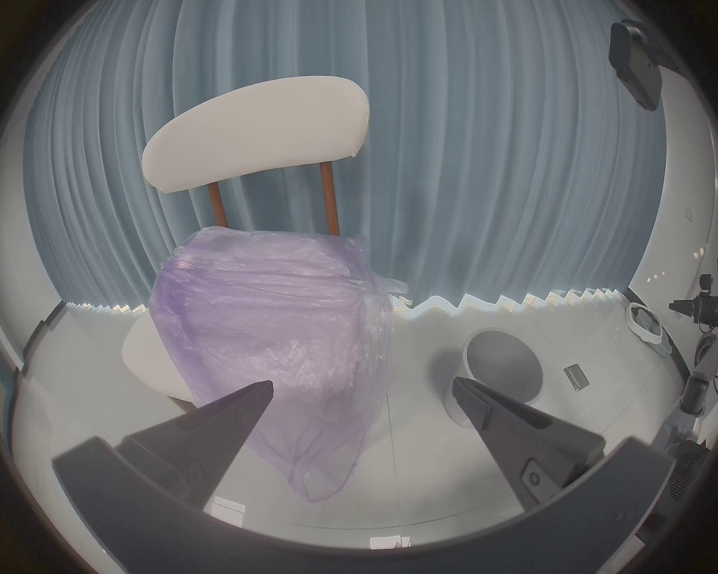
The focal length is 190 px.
From the camera, how far is point x=393, y=145 (millimetres)? Number only. Answer: 511
Depth estimate for point x=339, y=300, please. (in millimetres) Number only. Answer: 241
Let me check the distance from point x=344, y=367 to point x=339, y=300. (in millimetres) Number only. Answer: 88
110 millimeters — is point x=344, y=367 closer than that to the camera? Yes or no? Answer: no
Need depth of point x=451, y=405 from the camera. (in millimetres) Number only. Answer: 487
